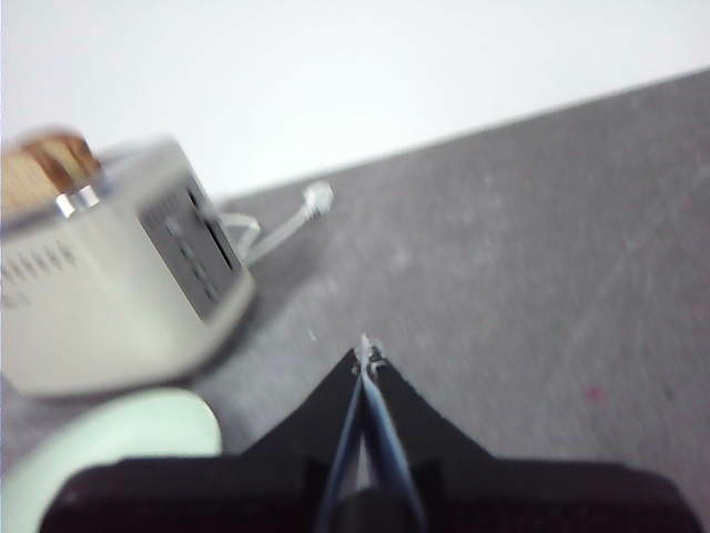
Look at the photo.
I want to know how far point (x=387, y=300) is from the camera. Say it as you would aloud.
four hundred forty-seven millimetres
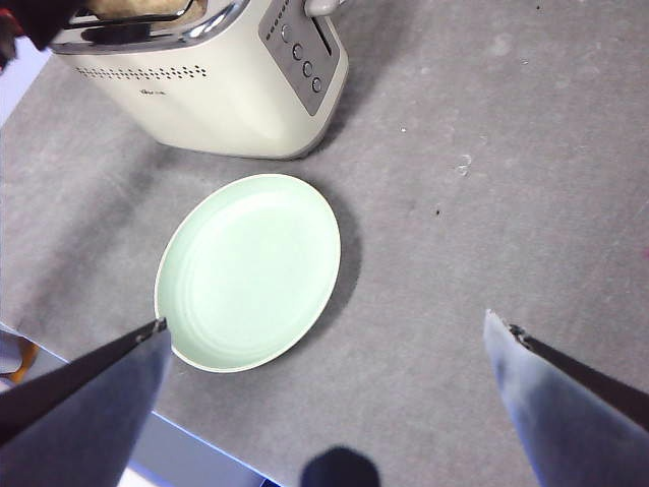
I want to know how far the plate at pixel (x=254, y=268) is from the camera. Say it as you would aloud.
four hundred fifty-one millimetres
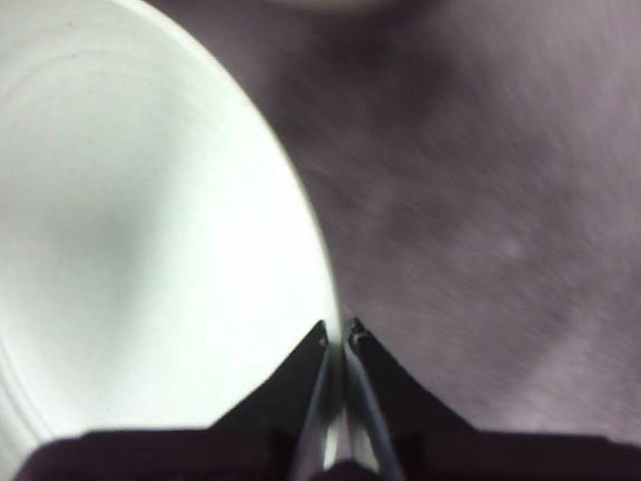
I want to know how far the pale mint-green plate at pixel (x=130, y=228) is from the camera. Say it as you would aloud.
one hundred seventy-three millimetres
